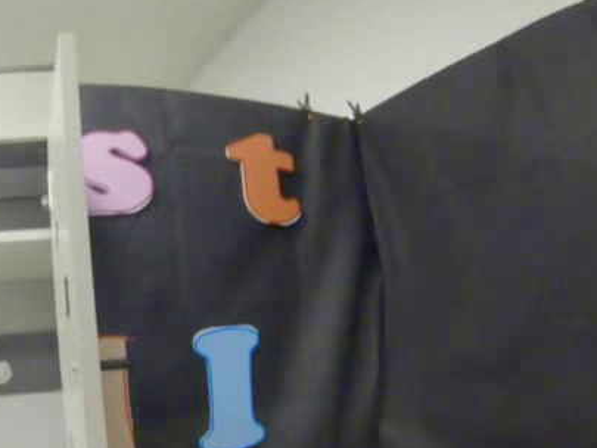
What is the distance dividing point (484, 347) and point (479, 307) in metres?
0.10

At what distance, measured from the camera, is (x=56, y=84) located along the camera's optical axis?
41.5 cm

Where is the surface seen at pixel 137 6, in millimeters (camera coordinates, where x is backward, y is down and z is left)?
(-2234, -1384, 696)

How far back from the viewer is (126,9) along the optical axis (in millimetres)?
2226

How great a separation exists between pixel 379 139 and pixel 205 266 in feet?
2.40

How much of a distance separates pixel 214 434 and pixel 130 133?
31.59 inches

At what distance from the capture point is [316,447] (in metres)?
1.00

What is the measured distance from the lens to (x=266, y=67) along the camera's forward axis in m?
2.29

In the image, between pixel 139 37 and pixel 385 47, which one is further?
pixel 139 37

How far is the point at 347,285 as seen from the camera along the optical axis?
1.20m

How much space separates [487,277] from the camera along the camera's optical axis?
3.457 ft

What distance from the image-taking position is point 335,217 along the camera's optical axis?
1.30 metres

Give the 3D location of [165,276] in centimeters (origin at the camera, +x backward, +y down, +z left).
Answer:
(-96.2, 12.4, 28.0)

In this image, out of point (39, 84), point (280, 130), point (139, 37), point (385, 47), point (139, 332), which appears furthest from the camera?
point (139, 37)

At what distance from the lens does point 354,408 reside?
3.617 feet

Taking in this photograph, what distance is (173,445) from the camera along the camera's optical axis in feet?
2.73

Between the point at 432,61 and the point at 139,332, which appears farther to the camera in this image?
the point at 432,61

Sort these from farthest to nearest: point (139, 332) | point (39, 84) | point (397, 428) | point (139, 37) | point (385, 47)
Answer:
1. point (139, 37)
2. point (385, 47)
3. point (397, 428)
4. point (139, 332)
5. point (39, 84)

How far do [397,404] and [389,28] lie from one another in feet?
4.78

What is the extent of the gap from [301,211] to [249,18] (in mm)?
1855

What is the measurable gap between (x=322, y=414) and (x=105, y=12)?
236.9cm

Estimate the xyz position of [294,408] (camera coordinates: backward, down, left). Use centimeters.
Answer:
(-101.1, 47.1, -0.8)

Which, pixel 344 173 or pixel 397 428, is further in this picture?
pixel 344 173
